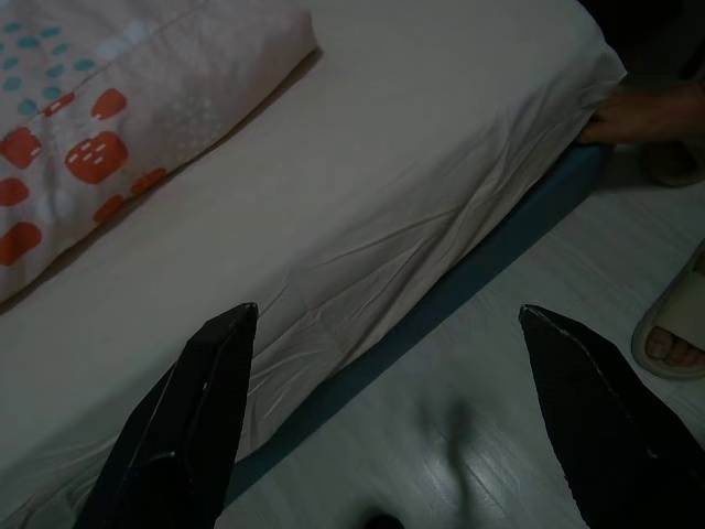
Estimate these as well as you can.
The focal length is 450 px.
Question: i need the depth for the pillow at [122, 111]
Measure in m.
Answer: 0.393 m.

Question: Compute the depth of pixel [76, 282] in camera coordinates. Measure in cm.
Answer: Roughly 40.3 cm from the viewpoint.

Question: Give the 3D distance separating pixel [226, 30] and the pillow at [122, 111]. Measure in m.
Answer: Roughly 0.125 m in a straight line.

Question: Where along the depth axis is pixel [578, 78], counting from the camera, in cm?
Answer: Somewhere near 46.4 cm.

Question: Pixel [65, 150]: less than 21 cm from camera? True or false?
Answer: False.

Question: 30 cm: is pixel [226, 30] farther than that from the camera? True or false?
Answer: True.

